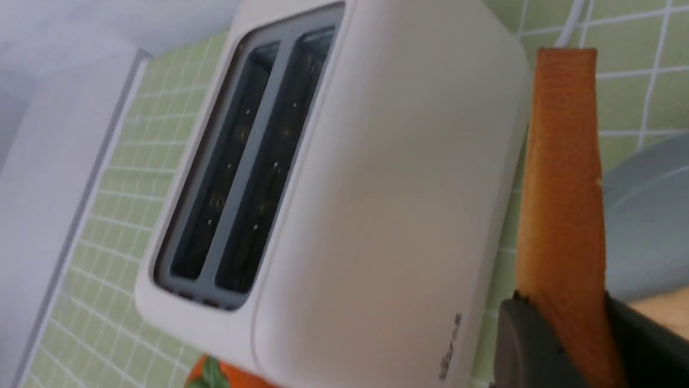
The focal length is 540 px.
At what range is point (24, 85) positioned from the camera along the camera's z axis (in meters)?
1.362

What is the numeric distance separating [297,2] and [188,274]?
14.8 centimetres

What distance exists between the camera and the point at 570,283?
0.377 feet

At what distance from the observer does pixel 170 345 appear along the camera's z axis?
21.45 inches

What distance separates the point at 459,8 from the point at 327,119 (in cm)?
10.8

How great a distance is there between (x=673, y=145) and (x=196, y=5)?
65.4cm

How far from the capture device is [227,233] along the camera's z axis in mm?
254

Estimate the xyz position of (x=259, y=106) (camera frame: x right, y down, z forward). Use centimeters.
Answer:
(-4.2, -4.4, 27.3)

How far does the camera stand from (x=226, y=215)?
260 millimetres

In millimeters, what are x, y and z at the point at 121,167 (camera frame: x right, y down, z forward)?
(-331, -39, 811)

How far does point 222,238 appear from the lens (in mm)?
256

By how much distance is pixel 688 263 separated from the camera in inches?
10.27

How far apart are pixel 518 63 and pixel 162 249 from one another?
0.232 m

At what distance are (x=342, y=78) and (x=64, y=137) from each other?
40.05 inches

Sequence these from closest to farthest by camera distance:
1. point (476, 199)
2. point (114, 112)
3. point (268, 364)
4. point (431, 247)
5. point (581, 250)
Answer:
1. point (581, 250)
2. point (268, 364)
3. point (431, 247)
4. point (476, 199)
5. point (114, 112)

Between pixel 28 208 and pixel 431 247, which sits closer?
pixel 431 247

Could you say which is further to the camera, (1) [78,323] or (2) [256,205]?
(1) [78,323]

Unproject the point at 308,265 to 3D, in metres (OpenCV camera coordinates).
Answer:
(-0.014, 0.029, 0.217)

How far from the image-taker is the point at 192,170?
0.296 metres

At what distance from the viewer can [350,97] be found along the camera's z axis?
0.760 feet

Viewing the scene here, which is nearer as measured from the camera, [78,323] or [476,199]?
[476,199]

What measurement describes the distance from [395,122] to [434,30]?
0.055 metres

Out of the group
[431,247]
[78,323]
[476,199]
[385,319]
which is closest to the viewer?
[385,319]
